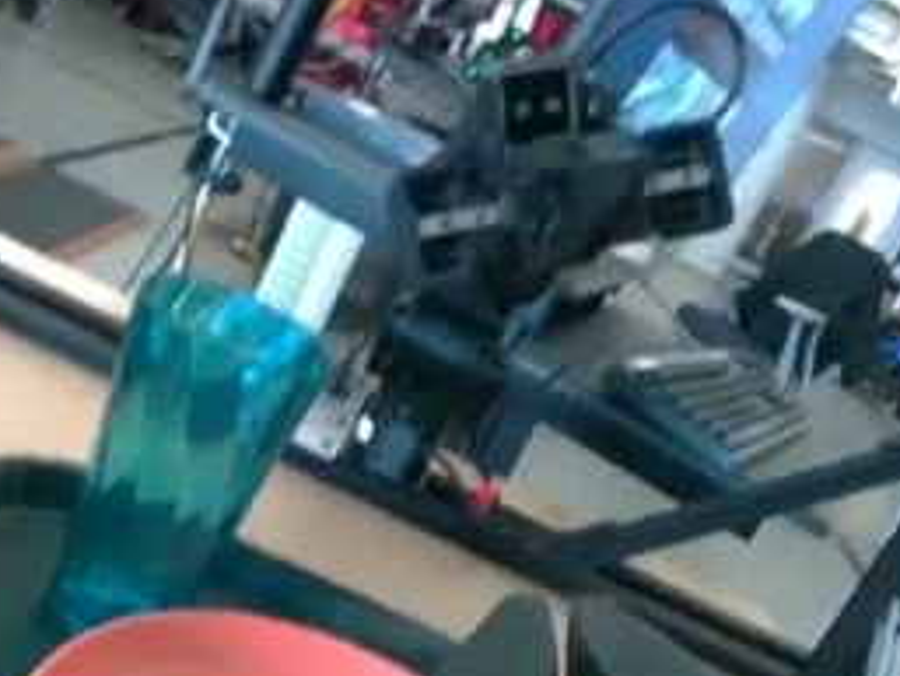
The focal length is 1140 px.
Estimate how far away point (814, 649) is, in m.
0.97
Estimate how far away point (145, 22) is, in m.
5.69
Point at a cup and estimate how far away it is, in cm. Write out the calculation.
Pixel: (218, 376)
Endpoints: (96, 447), (257, 494)
Size in the image = √((257 − 96)² + (494 − 447)²) = 168 px
Physical size ≈ 7.5 cm
Depth = focal length × physical size ÷ size in the image = 1140 × 7.5 ÷ 168 = 50.9 cm
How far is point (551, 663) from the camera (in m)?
0.09
